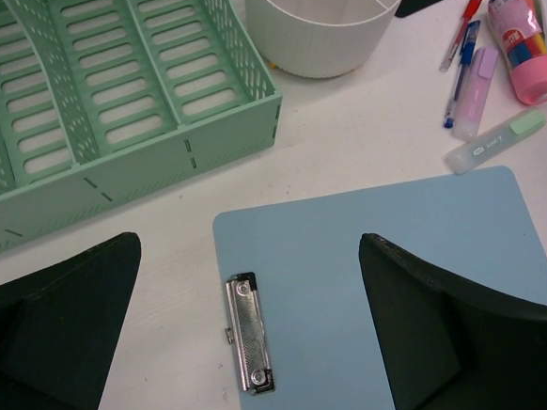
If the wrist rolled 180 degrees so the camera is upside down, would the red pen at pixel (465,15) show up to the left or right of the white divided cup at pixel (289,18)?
left
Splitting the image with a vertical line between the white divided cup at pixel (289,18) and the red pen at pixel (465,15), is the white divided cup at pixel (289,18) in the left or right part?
left
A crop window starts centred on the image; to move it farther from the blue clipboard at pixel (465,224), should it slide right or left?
left
